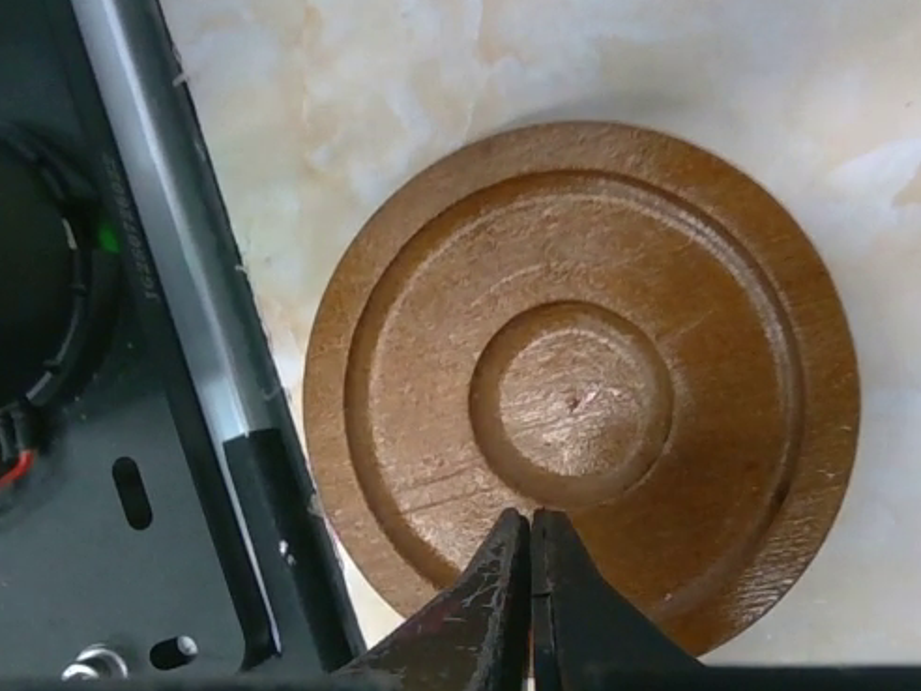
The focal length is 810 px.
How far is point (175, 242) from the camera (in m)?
0.177
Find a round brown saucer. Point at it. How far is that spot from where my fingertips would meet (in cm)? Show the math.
Where the fingertips would meet: at (536, 525), depth ≈ 14.9 cm
Round brown saucer: at (583, 356), depth ≈ 16.1 cm
Ahead = object depth − fingertip depth = 16.1 − 14.9 = 1.2 cm
Right of the fingertips ≈ 0.9 cm
Down from the fingertips ≈ -3.2 cm
Distance = √(ahead² + right² + down²) = √(1.2² + 0.9² + (-3.2)²) = 3.5 cm
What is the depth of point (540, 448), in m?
0.163
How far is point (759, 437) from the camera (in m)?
0.154
